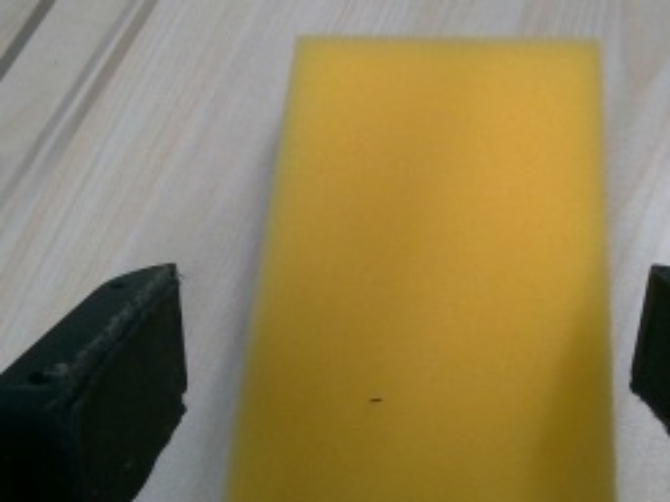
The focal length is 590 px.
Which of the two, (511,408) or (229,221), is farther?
(229,221)

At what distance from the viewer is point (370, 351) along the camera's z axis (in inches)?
4.41

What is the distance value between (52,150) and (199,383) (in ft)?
0.28

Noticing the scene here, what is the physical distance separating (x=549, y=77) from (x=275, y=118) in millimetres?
79

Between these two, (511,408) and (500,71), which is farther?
(500,71)

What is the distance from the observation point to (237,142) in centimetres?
17.2

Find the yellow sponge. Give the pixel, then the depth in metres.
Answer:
(435, 302), 0.113 metres

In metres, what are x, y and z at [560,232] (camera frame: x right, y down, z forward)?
(0.045, -0.004, 0.115)

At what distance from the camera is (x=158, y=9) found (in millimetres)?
193

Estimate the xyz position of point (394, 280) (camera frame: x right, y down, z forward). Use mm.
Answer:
(12, 6, 116)

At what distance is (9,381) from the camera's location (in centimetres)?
6.6

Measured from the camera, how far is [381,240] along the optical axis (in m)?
0.12

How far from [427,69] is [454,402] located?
0.07 m

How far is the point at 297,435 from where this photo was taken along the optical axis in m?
0.11

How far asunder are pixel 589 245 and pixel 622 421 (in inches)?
1.88

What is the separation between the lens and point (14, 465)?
0.07m

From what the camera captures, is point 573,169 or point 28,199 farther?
point 28,199

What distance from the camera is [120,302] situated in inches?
3.27
